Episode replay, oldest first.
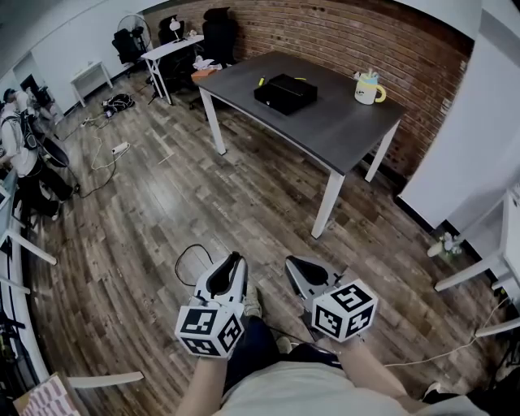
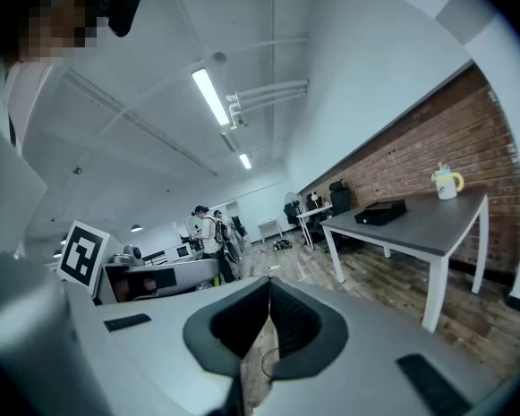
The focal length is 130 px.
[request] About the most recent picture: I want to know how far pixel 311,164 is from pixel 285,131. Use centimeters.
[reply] Looks like 144 centimeters.
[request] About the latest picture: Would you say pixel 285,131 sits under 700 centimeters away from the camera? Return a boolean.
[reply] true
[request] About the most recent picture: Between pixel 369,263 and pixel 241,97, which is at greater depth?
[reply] Pixel 241,97 sits farther back.
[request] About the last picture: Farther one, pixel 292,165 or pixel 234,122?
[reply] That's pixel 292,165.
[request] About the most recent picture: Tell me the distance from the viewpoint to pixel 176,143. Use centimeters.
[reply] About 283 centimeters from the camera.
